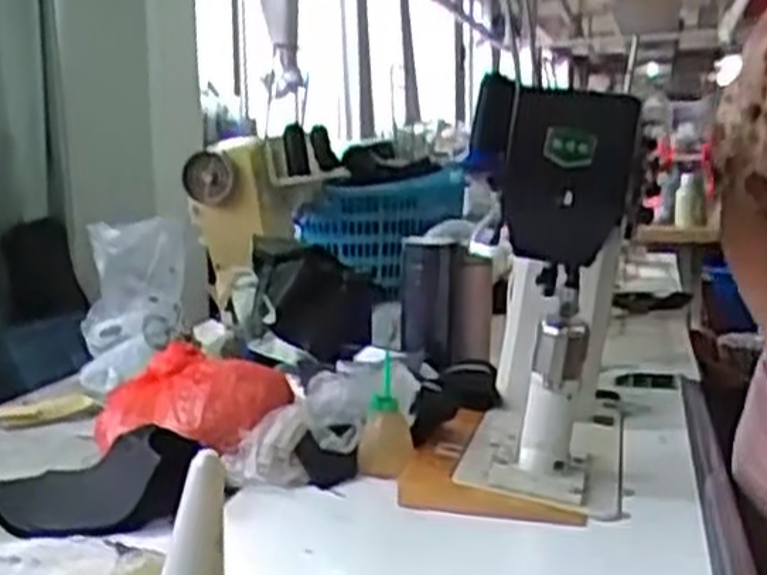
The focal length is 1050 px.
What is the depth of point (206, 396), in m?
1.336
